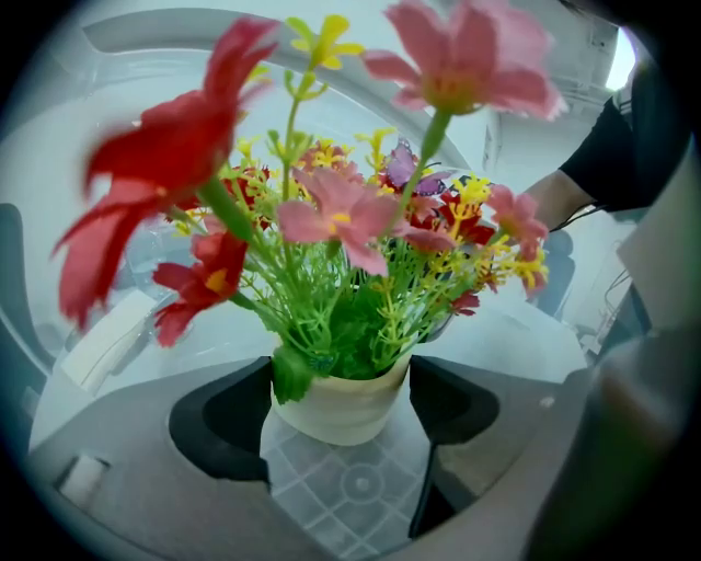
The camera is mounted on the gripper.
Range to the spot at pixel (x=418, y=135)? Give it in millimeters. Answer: 853 mm
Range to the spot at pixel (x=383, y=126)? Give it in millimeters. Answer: 689 mm
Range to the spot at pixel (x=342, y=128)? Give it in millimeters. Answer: 582 mm
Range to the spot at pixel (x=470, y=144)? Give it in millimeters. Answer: 1024 mm
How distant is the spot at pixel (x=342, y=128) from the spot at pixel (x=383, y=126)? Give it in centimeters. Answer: 28.2 cm
